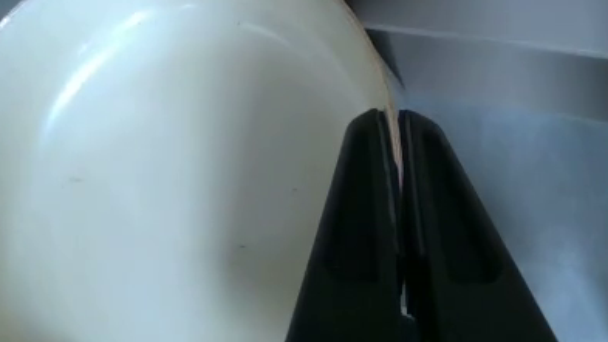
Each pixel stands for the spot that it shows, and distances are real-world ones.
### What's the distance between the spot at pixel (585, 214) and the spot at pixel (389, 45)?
469 millimeters

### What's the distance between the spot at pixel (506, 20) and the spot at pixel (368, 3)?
176 millimeters

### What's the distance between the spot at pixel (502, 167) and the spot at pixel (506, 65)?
206 millimeters

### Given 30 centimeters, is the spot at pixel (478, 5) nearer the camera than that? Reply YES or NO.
NO

